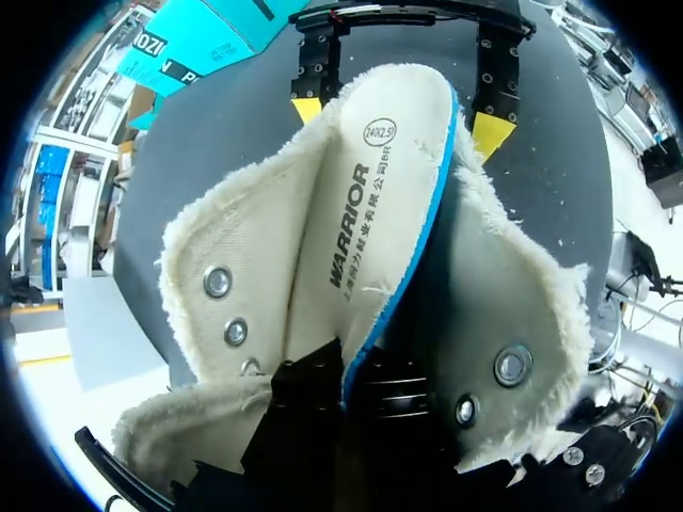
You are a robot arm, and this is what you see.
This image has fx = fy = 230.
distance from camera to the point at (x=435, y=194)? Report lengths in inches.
Its depth is about 2.8 in.
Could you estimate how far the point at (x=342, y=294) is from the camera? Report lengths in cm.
Around 9.6 cm.
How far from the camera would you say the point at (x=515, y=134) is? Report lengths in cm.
That's 10.5 cm.
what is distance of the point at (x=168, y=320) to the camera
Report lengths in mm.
It's about 185 mm away.
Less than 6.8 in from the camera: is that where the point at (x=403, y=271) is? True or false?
true
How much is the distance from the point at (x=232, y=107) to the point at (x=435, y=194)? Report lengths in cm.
Close to 21.7 cm.
